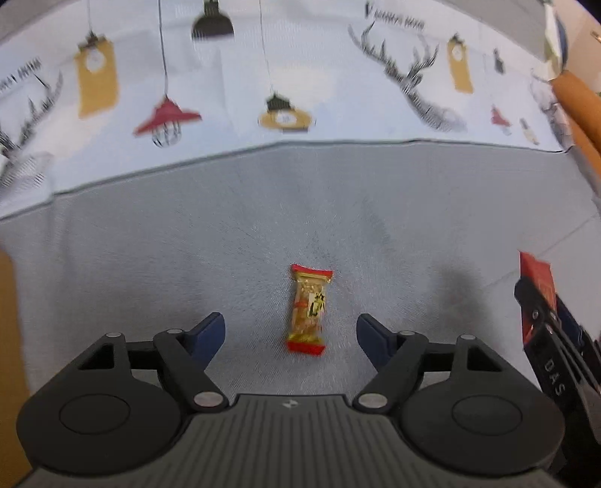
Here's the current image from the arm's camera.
Work out how far the grey bedcover at (150,263) is from the camera's viewpoint.
a: 69 mm
b: 118 mm
c: 342 mm
d: 201 mm
Answer: d
How far off is the spot at (98,119) from whoever took this picture?
a: 80 mm
b: 44 mm
c: 257 mm
d: 143 mm
Answer: c
Is the spot at (245,141) further away from the camera than the spot at (293,357)?
a: Yes
b: No
Answer: a
depth from camera for the spot at (294,249)
a: 439 mm
b: 856 mm
c: 1669 mm
d: 225 mm
Answer: d
Compute the depth of the spot at (179,82) in camera coordinates.
a: 279 mm
b: 514 mm
c: 948 mm
Answer: a
